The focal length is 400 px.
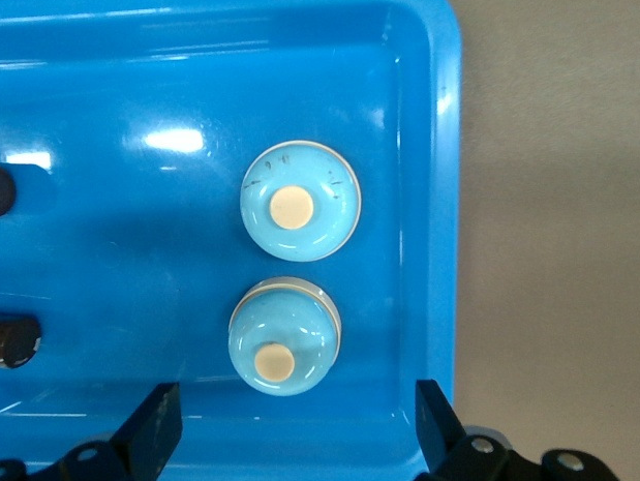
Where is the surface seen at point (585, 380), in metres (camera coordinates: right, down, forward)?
(0.157, 0.083, 0.233)

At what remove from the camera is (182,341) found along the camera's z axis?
24.6 cm

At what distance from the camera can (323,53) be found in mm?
208

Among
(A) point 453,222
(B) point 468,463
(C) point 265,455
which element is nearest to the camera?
(B) point 468,463

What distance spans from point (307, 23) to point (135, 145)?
115 millimetres

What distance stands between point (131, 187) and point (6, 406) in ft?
0.58

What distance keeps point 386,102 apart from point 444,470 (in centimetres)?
17.2

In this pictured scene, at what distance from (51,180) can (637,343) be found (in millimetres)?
353

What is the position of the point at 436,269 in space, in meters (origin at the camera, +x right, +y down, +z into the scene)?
(0.057, 0.014, 0.195)

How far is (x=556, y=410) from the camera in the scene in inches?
9.35

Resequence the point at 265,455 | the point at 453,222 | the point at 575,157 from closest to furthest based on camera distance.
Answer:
the point at 453,222 < the point at 575,157 < the point at 265,455

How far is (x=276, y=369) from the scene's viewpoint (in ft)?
0.65

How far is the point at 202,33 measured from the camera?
0.20 meters

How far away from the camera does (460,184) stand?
21.7 cm

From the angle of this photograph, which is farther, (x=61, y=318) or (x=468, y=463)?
(x=61, y=318)

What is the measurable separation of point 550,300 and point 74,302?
284mm

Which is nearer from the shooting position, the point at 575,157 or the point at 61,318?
the point at 575,157

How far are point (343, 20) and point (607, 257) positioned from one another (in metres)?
0.19

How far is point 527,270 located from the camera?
0.22 metres

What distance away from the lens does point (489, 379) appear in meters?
0.24

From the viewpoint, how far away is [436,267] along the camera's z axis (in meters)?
0.20

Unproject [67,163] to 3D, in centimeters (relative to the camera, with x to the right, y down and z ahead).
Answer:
(-14.5, -4.4, 23.0)
